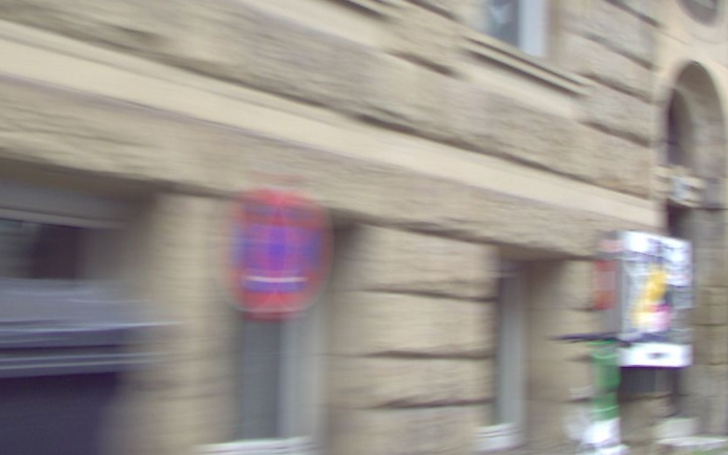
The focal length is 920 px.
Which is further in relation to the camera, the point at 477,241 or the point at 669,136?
the point at 669,136

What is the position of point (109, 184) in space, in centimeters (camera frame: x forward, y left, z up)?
(460, 130, 21)

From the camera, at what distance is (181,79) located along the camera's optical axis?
15.3 ft

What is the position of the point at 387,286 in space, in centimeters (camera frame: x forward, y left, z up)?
(575, -13, -35)

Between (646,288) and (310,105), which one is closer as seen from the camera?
(310,105)

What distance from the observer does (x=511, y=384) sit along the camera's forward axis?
7.64 metres

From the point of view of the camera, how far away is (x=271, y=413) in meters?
6.13

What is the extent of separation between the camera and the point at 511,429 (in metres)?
7.57

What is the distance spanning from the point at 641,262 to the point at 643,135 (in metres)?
1.52

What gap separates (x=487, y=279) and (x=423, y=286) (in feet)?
6.70

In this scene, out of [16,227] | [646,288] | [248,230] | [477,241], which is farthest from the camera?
[646,288]

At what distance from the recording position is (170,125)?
4.50 metres

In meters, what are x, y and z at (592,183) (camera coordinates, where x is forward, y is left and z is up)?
(7.76, -1.79, 0.32)

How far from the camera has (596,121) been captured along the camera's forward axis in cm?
796

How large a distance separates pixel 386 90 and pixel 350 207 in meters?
0.78

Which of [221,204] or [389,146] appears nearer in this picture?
[221,204]

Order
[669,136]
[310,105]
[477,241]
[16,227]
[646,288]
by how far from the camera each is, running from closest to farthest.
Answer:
1. [16,227]
2. [310,105]
3. [477,241]
4. [646,288]
5. [669,136]

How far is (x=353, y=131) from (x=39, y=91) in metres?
2.14

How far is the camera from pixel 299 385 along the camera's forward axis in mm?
5856

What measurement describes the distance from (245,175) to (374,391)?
1.63 m

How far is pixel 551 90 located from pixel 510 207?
1.20 metres

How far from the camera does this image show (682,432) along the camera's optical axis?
9261mm

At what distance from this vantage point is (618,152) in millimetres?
8119
